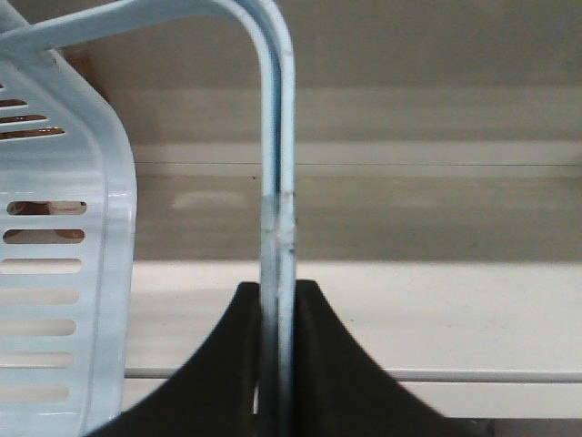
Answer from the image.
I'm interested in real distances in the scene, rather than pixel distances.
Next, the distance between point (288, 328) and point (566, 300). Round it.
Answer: 40 centimeters
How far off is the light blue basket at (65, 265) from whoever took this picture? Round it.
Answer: 23 centimeters
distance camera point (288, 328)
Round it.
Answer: 10 centimeters
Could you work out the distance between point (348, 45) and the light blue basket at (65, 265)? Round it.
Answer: 36 centimeters
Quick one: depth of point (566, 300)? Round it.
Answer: 40 centimeters
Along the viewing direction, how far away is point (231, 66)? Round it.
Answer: 49 centimeters
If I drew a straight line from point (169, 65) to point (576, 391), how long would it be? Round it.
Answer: 48 centimeters
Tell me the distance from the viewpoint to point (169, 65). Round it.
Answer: 49 centimeters
